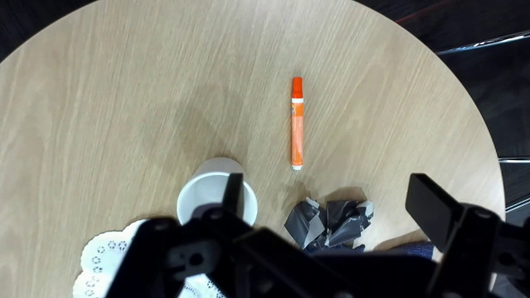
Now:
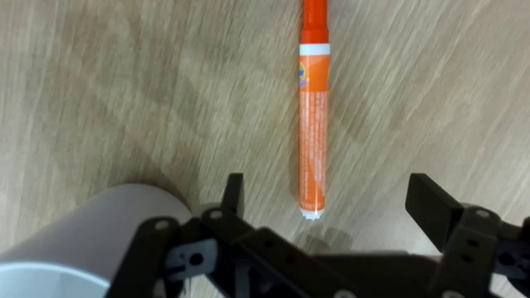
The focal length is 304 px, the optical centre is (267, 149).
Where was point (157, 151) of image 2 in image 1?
[230, 142]
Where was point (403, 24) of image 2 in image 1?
[330, 89]
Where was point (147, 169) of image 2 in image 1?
[224, 150]
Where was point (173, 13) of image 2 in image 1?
[241, 86]
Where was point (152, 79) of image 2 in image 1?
[230, 111]
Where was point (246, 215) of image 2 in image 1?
[267, 171]
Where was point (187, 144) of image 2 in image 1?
[243, 139]
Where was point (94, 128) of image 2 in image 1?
[203, 132]
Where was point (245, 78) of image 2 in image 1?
[269, 111]
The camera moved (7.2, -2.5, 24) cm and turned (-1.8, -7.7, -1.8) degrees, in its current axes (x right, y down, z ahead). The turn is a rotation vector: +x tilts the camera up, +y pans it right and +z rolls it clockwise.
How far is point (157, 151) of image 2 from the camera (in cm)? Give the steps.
In image 1: (230, 142)
Lens distortion: small
With the camera's turn undone = (230, 142) rotated by (1.8, 7.7, 1.8) degrees = (271, 132)
Parallax in x = 271 - 157 = 114 px
Pixels from centre = 271 - 267 = 4 px
Depth = (focal length * move right - pixels from centre * move ahead) / parallax = (304 * 7.2 - 4 * 24) / 114 = (2188.8 - 96) / 114 = 2092.8 / 114 = 18.4 cm
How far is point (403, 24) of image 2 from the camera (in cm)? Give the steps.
In image 1: (330, 89)
Lens distortion: small
With the camera's turn undone = (330, 89) rotated by (1.8, 7.7, 1.8) degrees = (377, 79)
Parallax in y = 79 - 24 = 55 px
Pixels from centre = 79 - 149 = -70 px
Depth = (focal length * move down - pixels from centre * move ahead) / parallax = (304 * (-2.5) - (-70) * 24) / 55 = (-760 - (-1680)) / 55 = 920 / 55 = 16.7 cm
